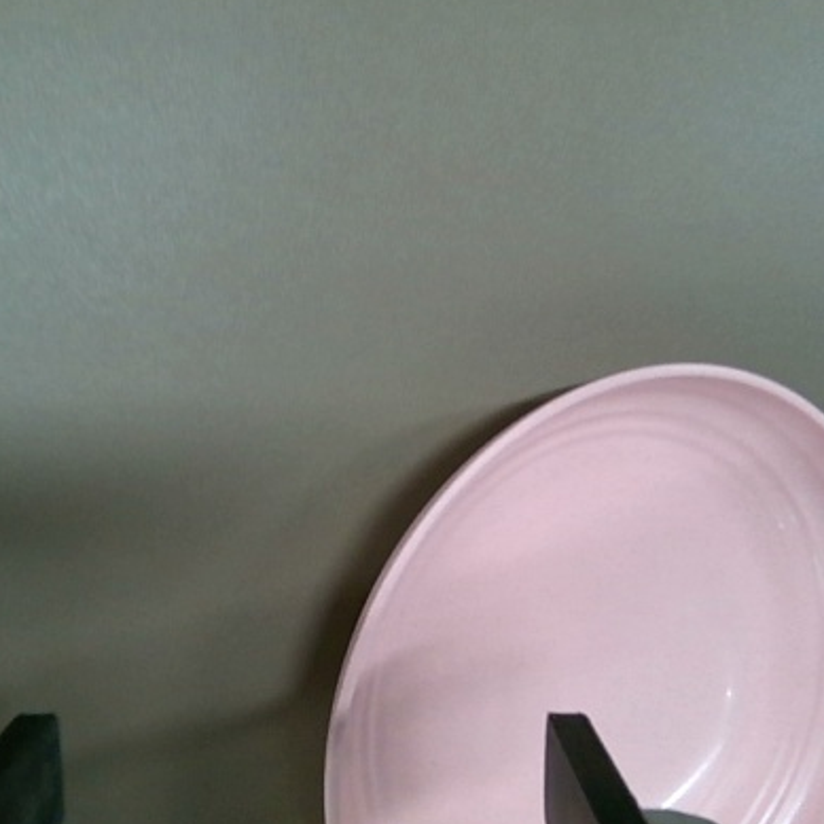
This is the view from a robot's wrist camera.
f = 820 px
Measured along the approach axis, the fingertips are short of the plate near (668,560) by 0.084 m.
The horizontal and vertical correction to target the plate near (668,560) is 0.104 m to the right and 0.013 m up.
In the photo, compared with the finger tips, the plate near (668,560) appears higher.
